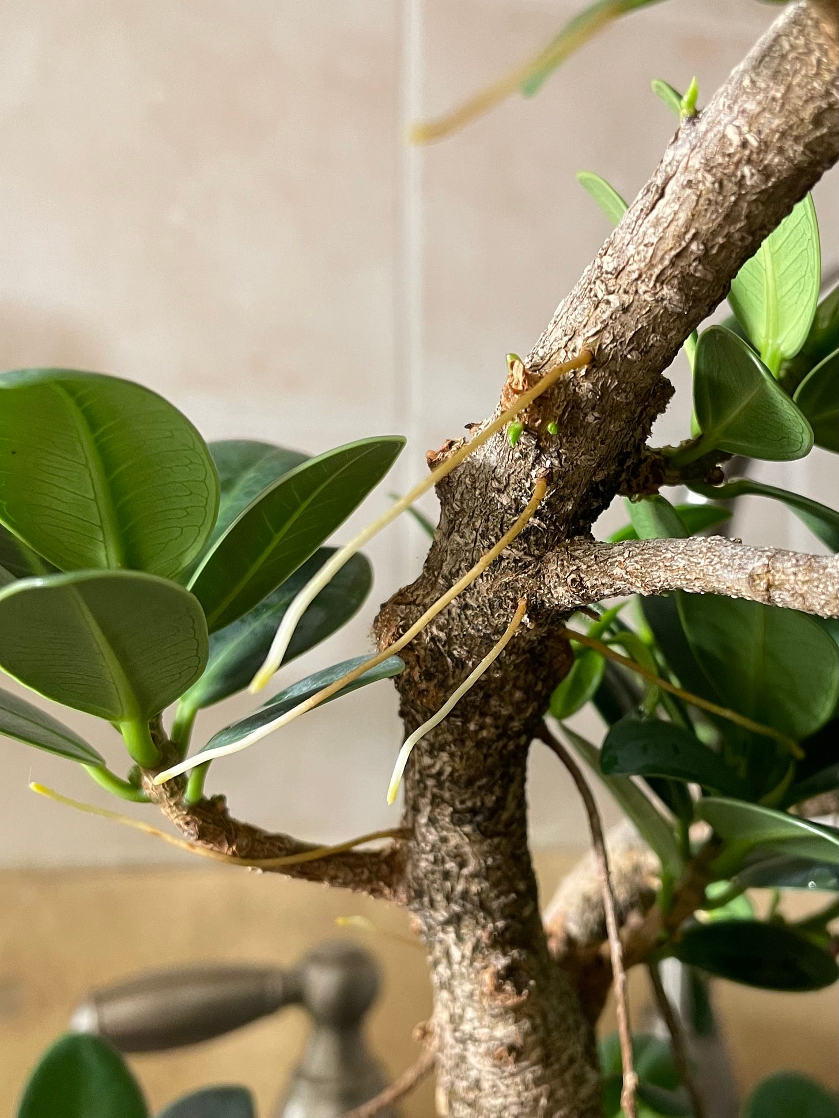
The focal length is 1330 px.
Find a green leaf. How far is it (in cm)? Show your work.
Position in the image: (287, 526)
Edges: (203, 604), (393, 436)
Apparent span = √((393 - 203)² + (604 - 436)²) = 254 px
Real span ≈ 4.7 cm
Distance from the camera = focal length · real span / apparent span = 1330 · 4.7 / 254 = 24.6 cm
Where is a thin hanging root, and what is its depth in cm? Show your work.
Position in the image: (373, 659)
Edges: (154, 783), (547, 484)
Apparent span = √((547 - 154)² + (783 - 484)²) = 494 px
Real span ≈ 8.4 cm
Distance from the camera = focal length · real span / apparent span = 1330 · 8.4 / 494 = 22.6 cm
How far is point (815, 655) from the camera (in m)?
0.28
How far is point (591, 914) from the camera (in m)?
0.35
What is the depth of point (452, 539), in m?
0.25
